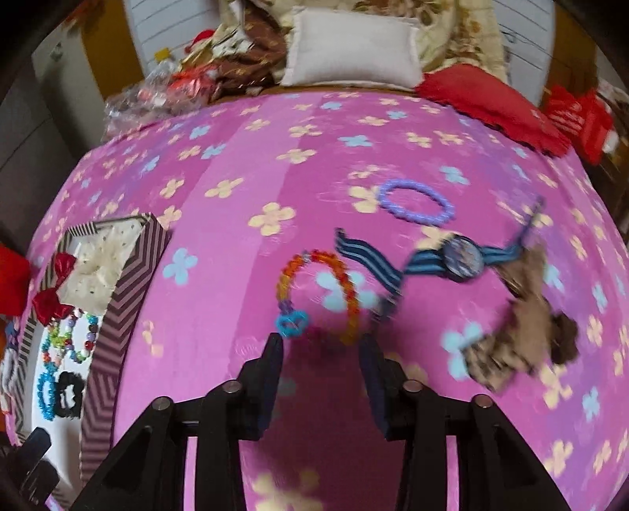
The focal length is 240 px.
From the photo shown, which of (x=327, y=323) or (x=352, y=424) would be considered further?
(x=327, y=323)

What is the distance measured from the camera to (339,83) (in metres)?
0.51

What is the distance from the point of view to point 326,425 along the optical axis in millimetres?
127

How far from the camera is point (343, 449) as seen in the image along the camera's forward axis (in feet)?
0.39

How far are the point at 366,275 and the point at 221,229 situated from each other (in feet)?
0.45

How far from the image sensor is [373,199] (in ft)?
0.71

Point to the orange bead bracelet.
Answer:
[315,291]

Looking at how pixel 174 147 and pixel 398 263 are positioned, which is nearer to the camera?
pixel 398 263

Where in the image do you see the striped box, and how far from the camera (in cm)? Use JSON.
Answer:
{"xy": [118, 298], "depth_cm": 14.6}

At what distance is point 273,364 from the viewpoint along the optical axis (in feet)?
0.32

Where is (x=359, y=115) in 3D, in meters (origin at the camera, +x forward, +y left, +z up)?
(0.324, -0.069, 0.265)

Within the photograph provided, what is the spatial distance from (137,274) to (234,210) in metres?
0.11

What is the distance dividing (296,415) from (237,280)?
0.11m

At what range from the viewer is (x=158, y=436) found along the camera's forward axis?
0.162ft

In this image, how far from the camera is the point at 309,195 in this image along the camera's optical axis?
224 mm

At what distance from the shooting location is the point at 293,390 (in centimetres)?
14.0

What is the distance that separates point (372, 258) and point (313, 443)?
130 mm

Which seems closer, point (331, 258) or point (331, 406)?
point (331, 406)

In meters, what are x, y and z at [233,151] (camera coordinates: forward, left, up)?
(0.288, 0.115, 0.176)
